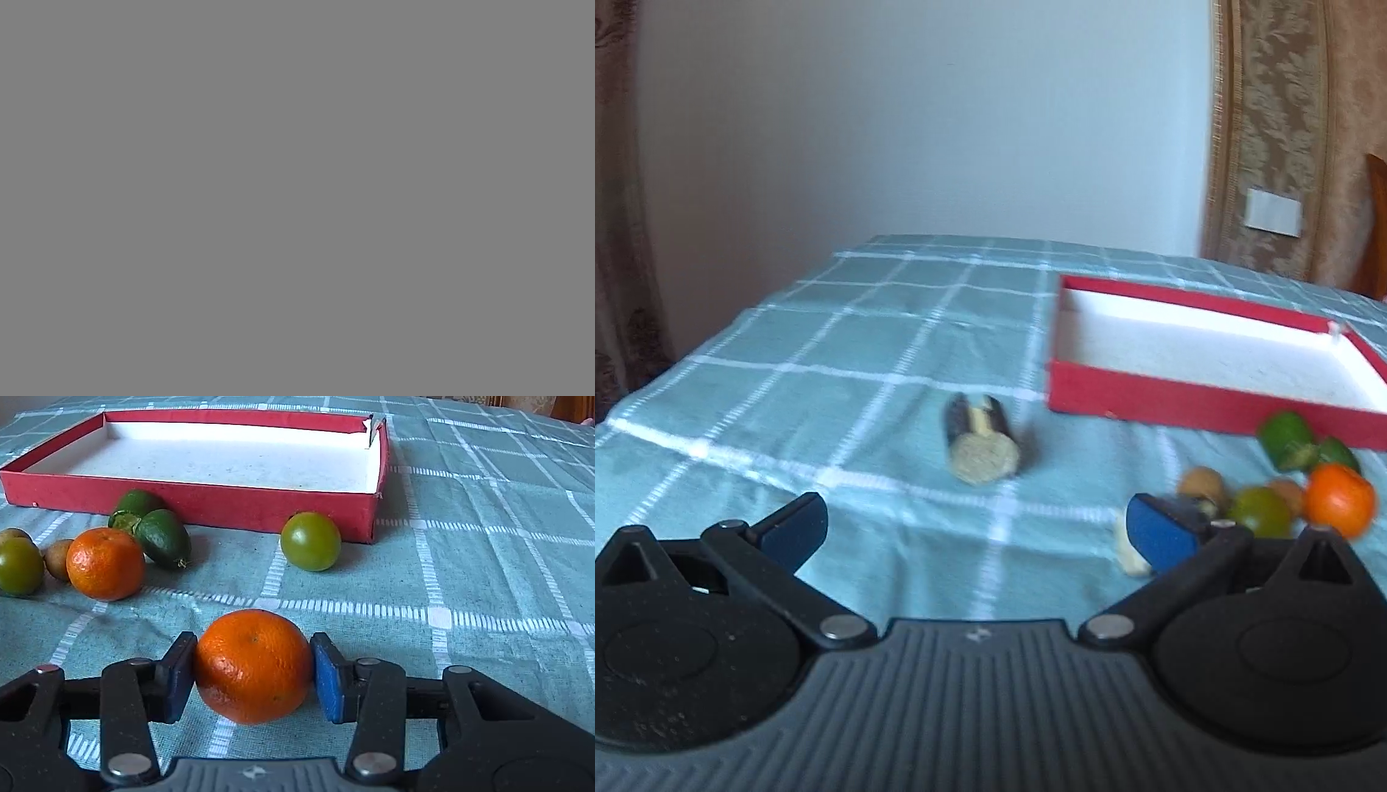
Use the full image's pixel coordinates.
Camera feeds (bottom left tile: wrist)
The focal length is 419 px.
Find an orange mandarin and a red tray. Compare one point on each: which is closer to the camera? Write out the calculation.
Orange mandarin: pixel (254, 664), depth ~ 12.0 cm
Red tray: pixel (191, 499), depth ~ 28.0 cm
Comparison: 12.0 < 28.0
Closer to the camera: orange mandarin
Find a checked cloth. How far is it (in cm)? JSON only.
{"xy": [508, 573], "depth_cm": 23.2}
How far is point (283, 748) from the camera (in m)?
0.15
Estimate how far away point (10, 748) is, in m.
0.05
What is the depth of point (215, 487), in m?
0.27
